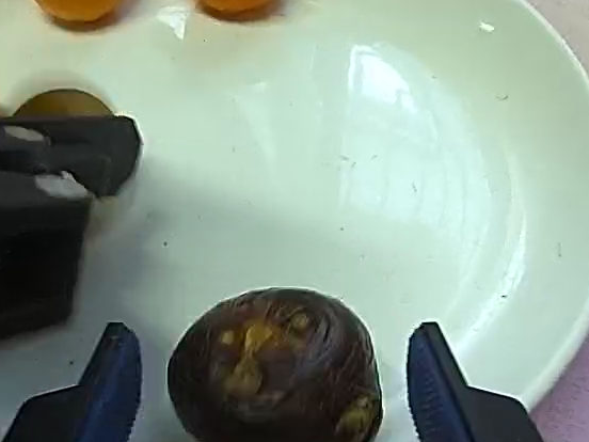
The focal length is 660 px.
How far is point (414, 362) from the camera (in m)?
0.115
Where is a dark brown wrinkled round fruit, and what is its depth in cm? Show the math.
Position in the image: (274, 377)
Edge pixels: (168, 379), (378, 379)
Size in pixels = 378 - 168 = 210 px
Physical size ≈ 4.5 cm
Distance = focal length · physical size / size in pixels = 660 · 4.5 / 210 = 14.1 cm
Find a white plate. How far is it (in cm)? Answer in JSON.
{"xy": [399, 145], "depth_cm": 21.3}
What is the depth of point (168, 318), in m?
0.170
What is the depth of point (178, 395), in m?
0.136
